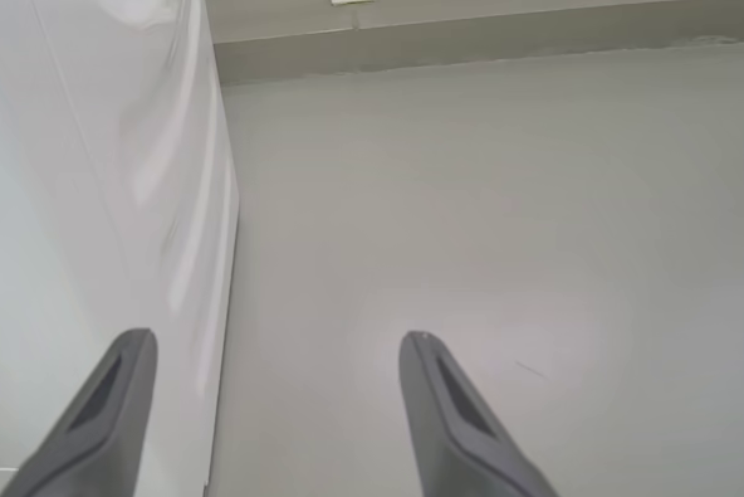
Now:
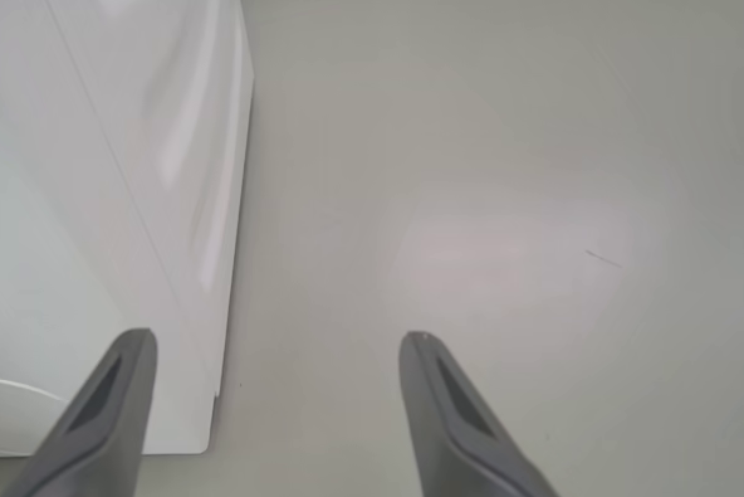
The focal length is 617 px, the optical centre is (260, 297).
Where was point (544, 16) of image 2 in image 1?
[487, 156]
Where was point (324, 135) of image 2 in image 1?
[300, 255]
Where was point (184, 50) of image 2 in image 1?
[186, 202]
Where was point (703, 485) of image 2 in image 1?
out of view
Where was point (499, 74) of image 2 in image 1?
[448, 206]
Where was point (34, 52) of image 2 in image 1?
[94, 244]
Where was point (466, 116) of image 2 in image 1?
[420, 242]
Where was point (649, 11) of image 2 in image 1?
[573, 154]
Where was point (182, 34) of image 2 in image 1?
[186, 190]
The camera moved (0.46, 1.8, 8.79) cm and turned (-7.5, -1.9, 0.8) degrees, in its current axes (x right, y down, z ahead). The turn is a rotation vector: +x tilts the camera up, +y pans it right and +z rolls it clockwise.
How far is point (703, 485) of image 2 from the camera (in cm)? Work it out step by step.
In image 1: out of view, so can't triangulate
Depth ~ 35.0 cm
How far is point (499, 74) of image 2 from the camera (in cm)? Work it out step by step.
In image 1: (448, 206)
Lens distortion: small
Corrected for the turn = (448, 206) rotated by (7.5, 1.9, -0.8) degrees = (475, 117)
Shift in y = 117 - 74 = 43 px
Pixels from centre = 117 - 297 = -180 px
Depth = (focal length * move down - pixels from centre * move ahead) / shift = (617 * 1.8 - (-180) * 8.79) / 43 = (1110.6 - (-1582.2)) / 43 = 2692.8 / 43 = 62.6 cm
